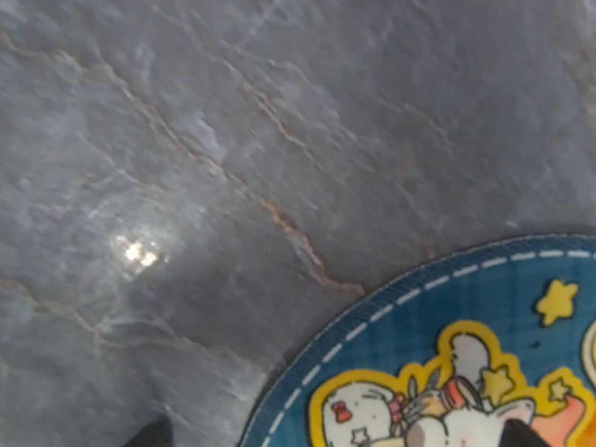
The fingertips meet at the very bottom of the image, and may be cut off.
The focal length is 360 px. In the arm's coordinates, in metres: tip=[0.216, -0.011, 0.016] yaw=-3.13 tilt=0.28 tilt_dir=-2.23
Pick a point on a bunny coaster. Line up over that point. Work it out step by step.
Bunny coaster: pixel (569, 335)
Going straight down, the gripper lands at: (318, 425)
Error right in the image ≈ 0.072 m
Error up in the image ≈ 0.021 m
Image right, in the arm's axes = (cos(yaw), sin(yaw)) = (cos(-3.13), sin(-3.13)) = (-1.000, -0.012)
Image up, in the arm's axes = (-sin(yaw), cos(yaw)) = (0.012, -1.000)
Move = error right × image right + error up × image up = 0.072 × (-1.000, -0.012) + 0.021 × (0.012, -1.000) = (-0.072, -0.022) m
Target = tip + move = (0.216, -0.011) + (-0.072, -0.022) = (0.144, -0.033) m
Distance to move = √((-0.072)² + (-0.022)²) = 0.075 m
Lined up before moving (within 0.02 m)? 0.075 ≥ 0.02, so no
